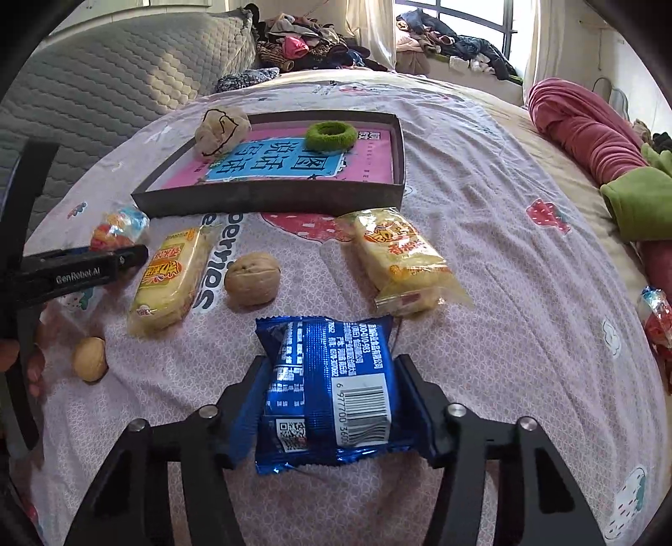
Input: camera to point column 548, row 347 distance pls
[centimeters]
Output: 11.8 centimeters
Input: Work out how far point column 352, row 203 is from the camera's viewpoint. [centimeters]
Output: 20.2 centimeters
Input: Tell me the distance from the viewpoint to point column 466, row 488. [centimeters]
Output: 4.2 centimeters
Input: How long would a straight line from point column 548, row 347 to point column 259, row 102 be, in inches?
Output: 27.0 inches
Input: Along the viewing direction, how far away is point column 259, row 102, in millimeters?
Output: 476 millimeters
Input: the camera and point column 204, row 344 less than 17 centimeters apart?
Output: yep
